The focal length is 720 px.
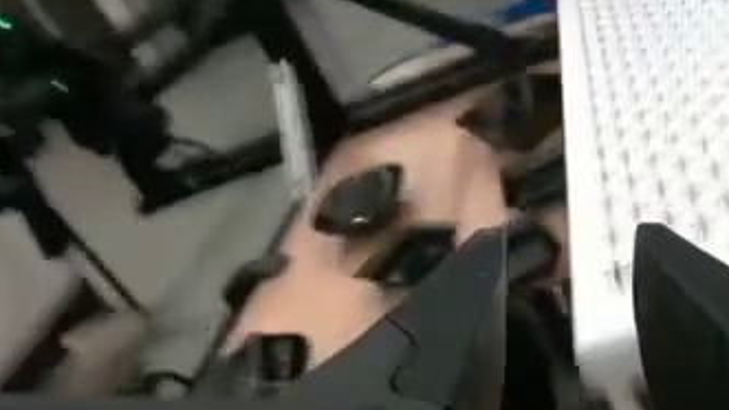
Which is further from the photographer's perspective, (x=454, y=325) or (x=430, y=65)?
(x=430, y=65)

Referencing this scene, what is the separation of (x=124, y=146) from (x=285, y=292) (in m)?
0.40

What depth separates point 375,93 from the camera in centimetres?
83.8

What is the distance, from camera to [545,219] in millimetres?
477

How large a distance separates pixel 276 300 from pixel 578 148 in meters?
0.37

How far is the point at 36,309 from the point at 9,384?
271 mm

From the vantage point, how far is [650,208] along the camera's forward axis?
20.0cm

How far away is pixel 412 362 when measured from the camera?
0.218ft

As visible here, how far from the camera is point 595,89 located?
28.6cm

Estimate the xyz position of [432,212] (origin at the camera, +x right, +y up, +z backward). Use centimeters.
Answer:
(5.6, -0.6, -57.3)

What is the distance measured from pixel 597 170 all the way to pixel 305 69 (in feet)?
1.90

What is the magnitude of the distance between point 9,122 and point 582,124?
27.77 inches

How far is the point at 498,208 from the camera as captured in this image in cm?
52.7

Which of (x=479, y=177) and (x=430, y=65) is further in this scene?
(x=430, y=65)

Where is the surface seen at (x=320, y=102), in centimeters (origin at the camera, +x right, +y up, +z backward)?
(-4.6, 11.3, -79.6)

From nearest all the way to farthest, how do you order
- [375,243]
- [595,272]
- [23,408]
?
[23,408], [595,272], [375,243]

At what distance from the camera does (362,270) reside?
1.792ft

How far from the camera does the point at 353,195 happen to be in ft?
2.05

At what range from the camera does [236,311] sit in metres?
0.60

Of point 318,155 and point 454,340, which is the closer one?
point 454,340

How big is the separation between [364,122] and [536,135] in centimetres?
28.5

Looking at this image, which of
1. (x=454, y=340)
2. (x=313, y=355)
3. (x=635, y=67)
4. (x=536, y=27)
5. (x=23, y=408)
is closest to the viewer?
(x=23, y=408)

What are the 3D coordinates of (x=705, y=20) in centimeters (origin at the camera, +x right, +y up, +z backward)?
(15.2, 8.1, -29.3)
